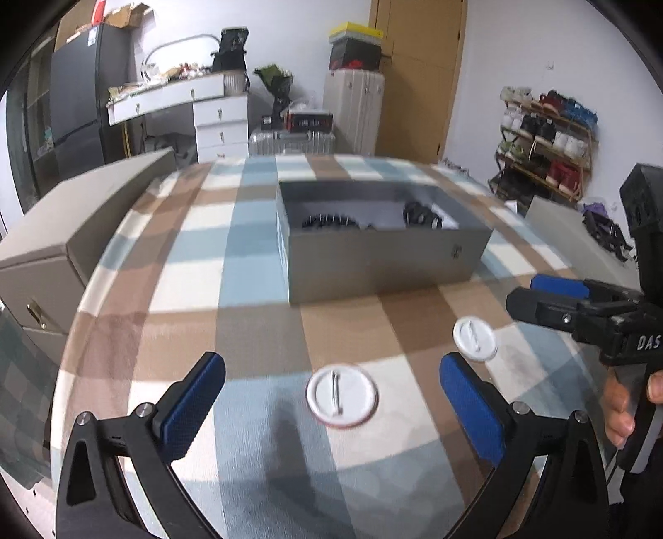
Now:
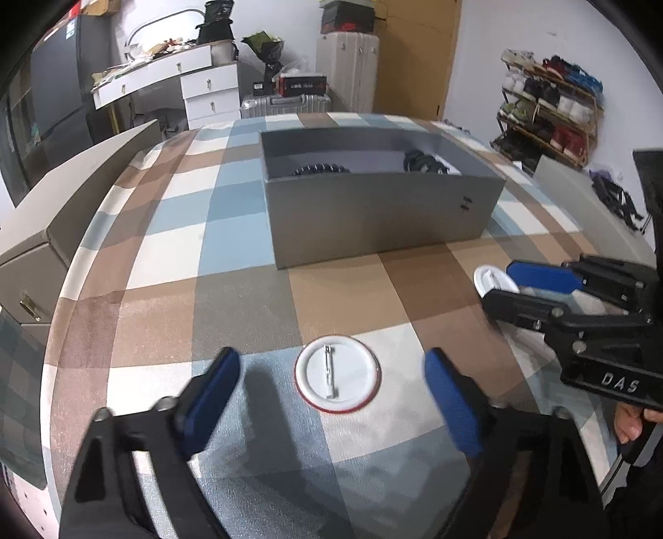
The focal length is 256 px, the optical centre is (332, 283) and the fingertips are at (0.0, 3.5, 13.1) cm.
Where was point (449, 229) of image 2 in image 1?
[441, 273]
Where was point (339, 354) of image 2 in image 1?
[344, 379]
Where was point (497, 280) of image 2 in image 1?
[475, 330]
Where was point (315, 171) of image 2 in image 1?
[326, 222]
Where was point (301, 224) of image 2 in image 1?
[314, 270]
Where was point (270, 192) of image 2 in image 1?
[290, 244]
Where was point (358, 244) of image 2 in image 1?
[361, 286]
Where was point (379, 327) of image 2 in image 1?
[378, 358]
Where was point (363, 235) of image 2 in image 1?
[365, 280]
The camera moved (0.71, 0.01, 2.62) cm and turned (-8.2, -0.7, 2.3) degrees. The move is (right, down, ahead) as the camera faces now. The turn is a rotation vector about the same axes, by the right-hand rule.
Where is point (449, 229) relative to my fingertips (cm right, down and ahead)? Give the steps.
Same point in image 1: (441, 273)
Lens distortion: small
With the camera's turn undone = (441, 273) rotated by (8.2, 0.7, -2.3) degrees = (445, 231)
Parallax in x = 445 - 449 = -4 px, too small to triangulate
Depth by eye ≈ 18.3 cm
Right of the camera ≈ 9.2 cm
Down from the camera ≈ -4.3 cm
From the fingertips = (right, down, depth) - fingertips = (9.2, -4.3, 18.3) - (0.0, 3.5, 13.1) = (9.2, -7.8, 5.2) cm
Between the fingers? no
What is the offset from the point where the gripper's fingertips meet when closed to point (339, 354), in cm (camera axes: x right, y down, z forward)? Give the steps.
Same point in image 1: (344, 379)
Lens distortion: too large to triangulate
Depth by eye ≈ 12.9 cm
Right of the camera = (x - centre x) × depth / focal length = (339 - 332) × 12.9 / 256 = 0.4 cm
Down from the camera = (y - centre y) × depth / focal length = (354 - 283) × 12.9 / 256 = 3.6 cm
From the fingertips = (right, down, depth) - fingertips = (0.4, 3.6, 12.9) - (0.0, 3.5, 13.1) = (0.4, 0.1, -0.2) cm
Between the fingers? yes
